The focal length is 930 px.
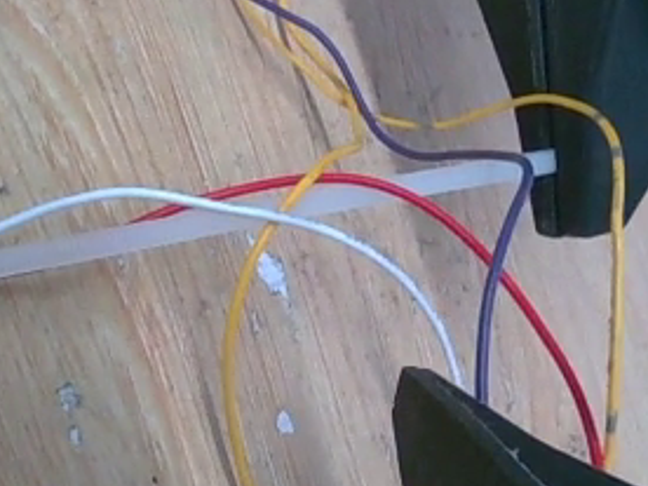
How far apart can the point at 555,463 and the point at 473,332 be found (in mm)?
164

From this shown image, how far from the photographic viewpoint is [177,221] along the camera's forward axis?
7.45 inches

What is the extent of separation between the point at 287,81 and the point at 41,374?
10.9 cm

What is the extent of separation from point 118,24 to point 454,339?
0.404 ft

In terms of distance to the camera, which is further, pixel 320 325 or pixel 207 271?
pixel 320 325

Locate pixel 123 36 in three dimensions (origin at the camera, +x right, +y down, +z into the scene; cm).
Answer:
(-4.4, -4.6, 20.1)

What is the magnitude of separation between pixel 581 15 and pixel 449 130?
0.111m

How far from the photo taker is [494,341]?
27.2 cm

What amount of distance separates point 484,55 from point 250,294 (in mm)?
152

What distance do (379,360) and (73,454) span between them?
92 mm

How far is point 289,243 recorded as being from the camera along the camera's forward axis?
8.68 inches

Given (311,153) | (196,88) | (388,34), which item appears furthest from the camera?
(388,34)

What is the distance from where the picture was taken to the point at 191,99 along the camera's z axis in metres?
0.211

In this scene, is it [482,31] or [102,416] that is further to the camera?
[482,31]

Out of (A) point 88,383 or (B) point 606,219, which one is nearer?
(A) point 88,383

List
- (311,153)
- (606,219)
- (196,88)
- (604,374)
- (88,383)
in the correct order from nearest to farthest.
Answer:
(88,383)
(606,219)
(196,88)
(311,153)
(604,374)

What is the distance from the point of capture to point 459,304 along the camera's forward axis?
26.4 cm

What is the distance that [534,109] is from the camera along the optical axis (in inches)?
7.56

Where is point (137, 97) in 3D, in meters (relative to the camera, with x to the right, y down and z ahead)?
(-0.041, -0.032, 0.199)

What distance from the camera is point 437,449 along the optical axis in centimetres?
12.7

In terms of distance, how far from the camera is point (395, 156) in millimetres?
264

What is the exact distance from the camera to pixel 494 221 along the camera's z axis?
0.291 meters

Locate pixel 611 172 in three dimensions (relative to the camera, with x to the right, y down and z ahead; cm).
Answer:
(5.5, -1.4, 18.7)
